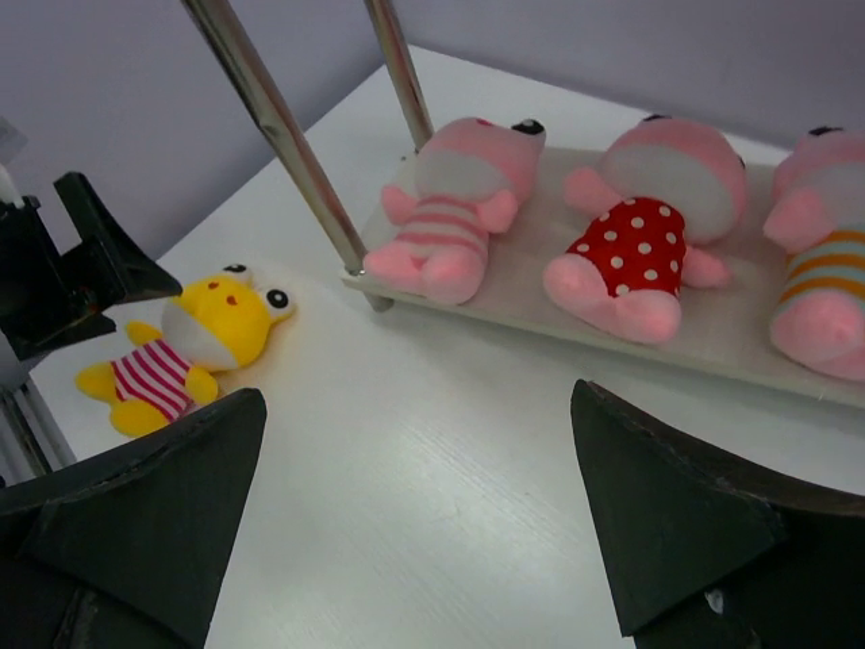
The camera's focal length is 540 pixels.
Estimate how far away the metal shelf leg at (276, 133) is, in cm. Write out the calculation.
Actual size ≈ 2.3 cm
Edge pixels: (266, 139), (295, 122)
Size in the image = √((295 − 266)² + (139 − 122)²) = 34 px
Depth = focal length × actual size ÷ size in the image = 540 × 2.3 ÷ 34 = 36.5 cm
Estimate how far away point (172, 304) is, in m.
0.521
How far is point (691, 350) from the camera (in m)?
0.372
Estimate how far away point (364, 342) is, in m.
0.535
